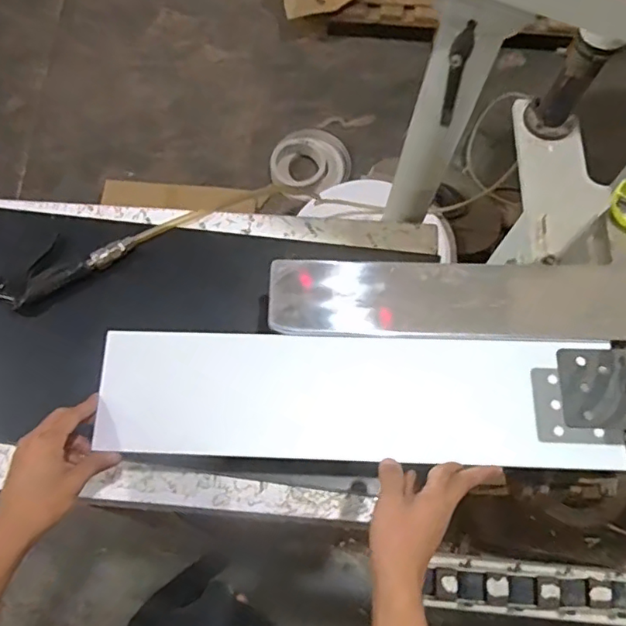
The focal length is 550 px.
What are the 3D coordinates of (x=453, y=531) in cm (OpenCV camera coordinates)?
(33.0, 52.1, 129.3)

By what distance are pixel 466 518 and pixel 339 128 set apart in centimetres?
124.5

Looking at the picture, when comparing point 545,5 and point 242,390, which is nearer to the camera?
point 545,5

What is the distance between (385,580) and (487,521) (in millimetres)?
974

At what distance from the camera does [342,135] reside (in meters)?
1.841

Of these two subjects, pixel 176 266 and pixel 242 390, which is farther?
pixel 242 390

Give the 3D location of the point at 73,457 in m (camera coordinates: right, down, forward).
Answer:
(-0.269, 0.162, 0.583)

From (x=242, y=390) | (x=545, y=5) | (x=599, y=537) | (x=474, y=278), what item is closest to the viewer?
(x=545, y=5)

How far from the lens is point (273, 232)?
2.559ft

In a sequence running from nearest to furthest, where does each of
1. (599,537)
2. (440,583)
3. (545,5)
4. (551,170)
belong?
1. (545,5)
2. (440,583)
3. (551,170)
4. (599,537)

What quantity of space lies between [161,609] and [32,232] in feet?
1.749

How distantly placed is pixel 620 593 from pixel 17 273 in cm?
79.7

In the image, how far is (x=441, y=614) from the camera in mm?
1205

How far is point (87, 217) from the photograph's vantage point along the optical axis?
779mm

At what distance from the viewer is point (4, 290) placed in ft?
2.321

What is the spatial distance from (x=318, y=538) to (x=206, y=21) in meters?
1.760

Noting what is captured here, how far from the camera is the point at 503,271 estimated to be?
0.638 m

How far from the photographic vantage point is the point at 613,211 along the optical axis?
663 mm

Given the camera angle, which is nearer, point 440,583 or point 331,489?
point 440,583

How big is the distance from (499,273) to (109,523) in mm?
1196

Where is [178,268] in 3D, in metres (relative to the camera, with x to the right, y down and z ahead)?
(-0.191, -0.062, 0.767)

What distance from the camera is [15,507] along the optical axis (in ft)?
1.579

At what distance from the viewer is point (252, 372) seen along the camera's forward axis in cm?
84.4
